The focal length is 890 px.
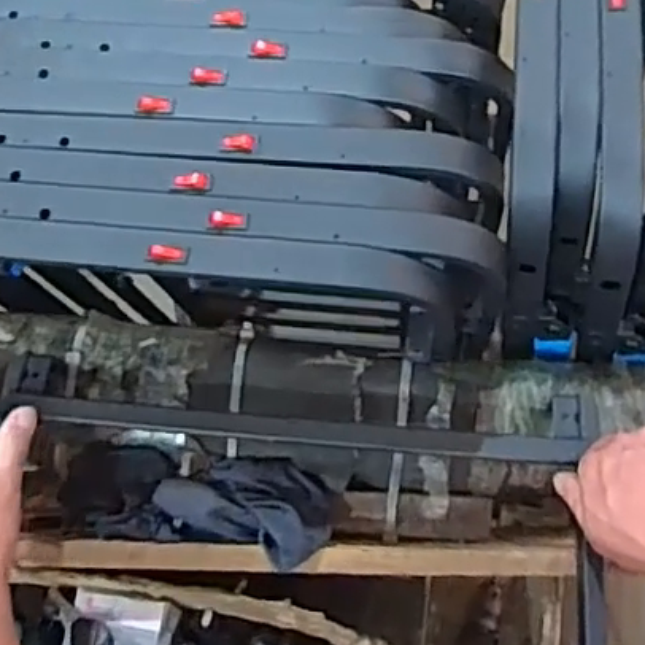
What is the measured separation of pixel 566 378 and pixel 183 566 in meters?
0.355

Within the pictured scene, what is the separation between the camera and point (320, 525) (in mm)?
743

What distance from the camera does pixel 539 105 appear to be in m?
0.634

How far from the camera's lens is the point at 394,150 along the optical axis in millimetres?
659

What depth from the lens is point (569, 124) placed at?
2.084 feet

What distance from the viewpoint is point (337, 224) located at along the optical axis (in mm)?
613

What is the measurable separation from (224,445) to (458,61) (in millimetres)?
368

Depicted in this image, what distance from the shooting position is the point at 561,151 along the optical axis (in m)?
0.640

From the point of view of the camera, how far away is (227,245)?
617 millimetres

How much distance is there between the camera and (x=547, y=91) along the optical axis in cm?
63.9

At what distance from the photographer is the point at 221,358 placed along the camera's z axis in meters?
0.778

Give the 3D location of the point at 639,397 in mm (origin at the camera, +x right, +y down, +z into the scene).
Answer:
(262, 62, 738)

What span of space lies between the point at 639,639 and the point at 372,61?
1133 mm

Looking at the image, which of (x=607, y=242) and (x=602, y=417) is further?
(x=602, y=417)

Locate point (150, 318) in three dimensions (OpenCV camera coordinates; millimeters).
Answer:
(-156, -4, 802)

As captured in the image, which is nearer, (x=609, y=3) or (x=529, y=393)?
(x=609, y=3)

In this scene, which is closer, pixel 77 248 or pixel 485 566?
pixel 77 248

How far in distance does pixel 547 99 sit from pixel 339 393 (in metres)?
0.291

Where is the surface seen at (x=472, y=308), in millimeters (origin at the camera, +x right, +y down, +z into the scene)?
(120, -11, 712)

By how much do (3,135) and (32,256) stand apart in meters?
0.110

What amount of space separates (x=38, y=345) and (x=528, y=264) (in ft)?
1.419
